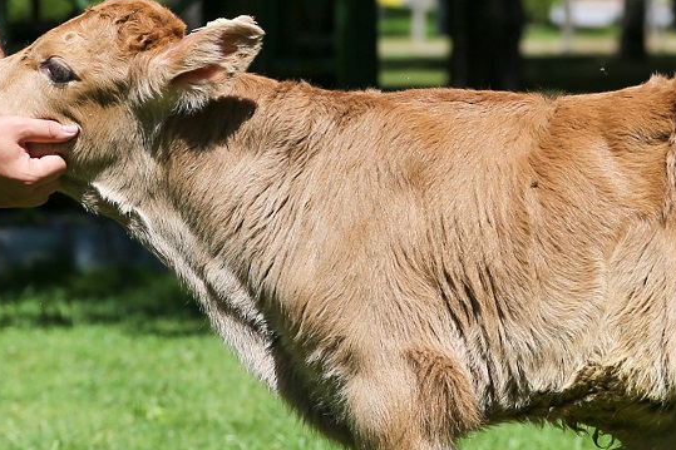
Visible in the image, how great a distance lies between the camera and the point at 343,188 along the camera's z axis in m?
4.00

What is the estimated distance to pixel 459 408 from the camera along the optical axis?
12.5ft

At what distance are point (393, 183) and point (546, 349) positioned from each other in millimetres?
545

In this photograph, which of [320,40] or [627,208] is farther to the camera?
[320,40]

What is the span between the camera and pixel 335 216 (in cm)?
397

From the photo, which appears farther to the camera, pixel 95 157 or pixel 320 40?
pixel 320 40

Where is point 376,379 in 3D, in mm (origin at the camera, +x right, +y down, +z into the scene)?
(90, 357, 3807)

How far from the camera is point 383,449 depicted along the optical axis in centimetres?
378

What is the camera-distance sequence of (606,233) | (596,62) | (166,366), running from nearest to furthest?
1. (606,233)
2. (166,366)
3. (596,62)

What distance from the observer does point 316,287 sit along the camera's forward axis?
3894mm

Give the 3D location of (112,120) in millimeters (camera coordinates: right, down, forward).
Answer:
(-557, -256, 4071)

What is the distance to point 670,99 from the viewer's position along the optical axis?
389cm

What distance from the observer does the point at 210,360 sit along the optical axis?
9174 millimetres

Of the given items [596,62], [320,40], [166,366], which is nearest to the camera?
[166,366]

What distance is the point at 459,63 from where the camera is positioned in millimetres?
23230

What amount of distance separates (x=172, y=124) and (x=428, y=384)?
0.93m

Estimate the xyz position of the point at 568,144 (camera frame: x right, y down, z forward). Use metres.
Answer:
(0.54, -0.19, 3.91)

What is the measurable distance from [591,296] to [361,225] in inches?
22.4

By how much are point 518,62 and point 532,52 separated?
945 inches

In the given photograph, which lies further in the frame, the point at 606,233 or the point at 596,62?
the point at 596,62

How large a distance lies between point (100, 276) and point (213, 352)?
2743 mm

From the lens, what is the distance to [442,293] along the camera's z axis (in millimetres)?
3875

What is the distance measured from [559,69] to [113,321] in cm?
2531
